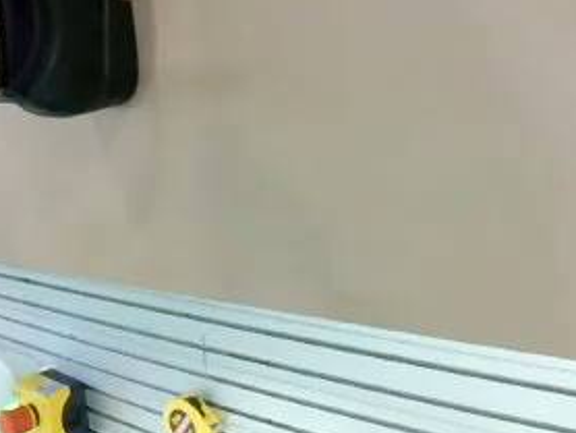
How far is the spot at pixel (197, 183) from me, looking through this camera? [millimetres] 503 millimetres
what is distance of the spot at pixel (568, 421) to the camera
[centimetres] 50.5 centimetres
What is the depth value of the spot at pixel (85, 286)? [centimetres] 84.3 centimetres
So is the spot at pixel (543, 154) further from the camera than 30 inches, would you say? Nope
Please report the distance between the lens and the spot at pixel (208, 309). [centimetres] 72.0 centimetres
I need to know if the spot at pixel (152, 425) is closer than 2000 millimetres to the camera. Yep
